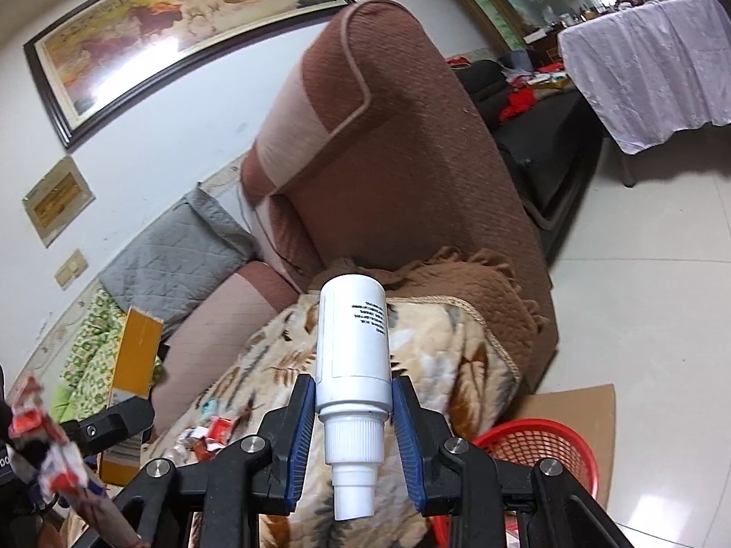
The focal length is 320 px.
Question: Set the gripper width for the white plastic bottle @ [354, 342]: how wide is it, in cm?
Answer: 2.8 cm

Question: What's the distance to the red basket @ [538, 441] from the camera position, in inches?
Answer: 13.8 in

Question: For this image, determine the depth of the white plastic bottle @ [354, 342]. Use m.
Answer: 0.120 m

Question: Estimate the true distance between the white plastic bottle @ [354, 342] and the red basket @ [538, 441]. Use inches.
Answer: 15.3 in

